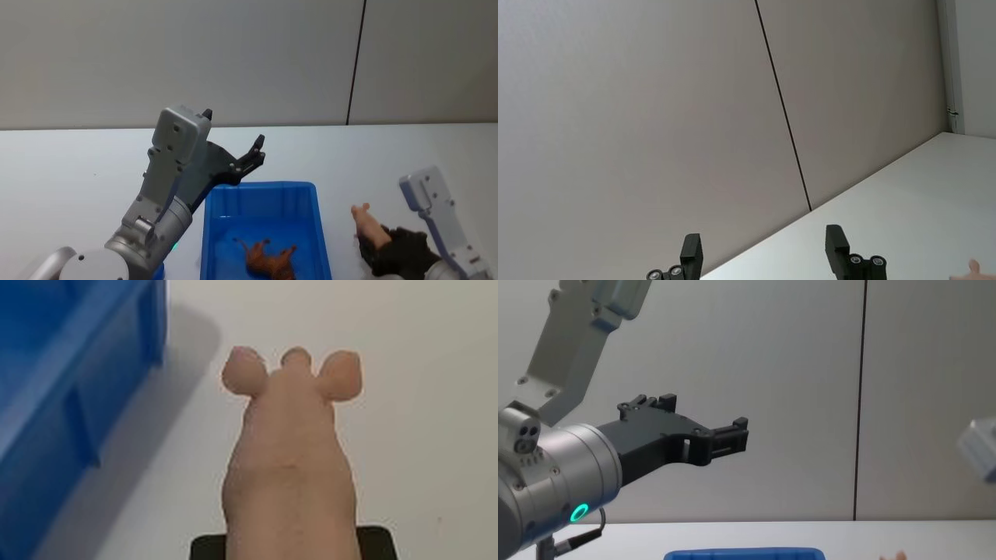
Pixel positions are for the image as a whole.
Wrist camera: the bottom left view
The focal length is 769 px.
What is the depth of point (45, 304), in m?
0.300
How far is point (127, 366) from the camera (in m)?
0.263
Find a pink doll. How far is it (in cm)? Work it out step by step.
Location: (290, 508)
Endpoints: (227, 533), (355, 532)
Apparent span = √((355 - 227)² + (533 - 532)²) = 128 px
Physical span ≈ 2.6 cm
Distance from the camera = focal length · physical span / apparent span = 769 · 2.6 / 128 = 15.6 cm
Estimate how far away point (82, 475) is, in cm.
26.0
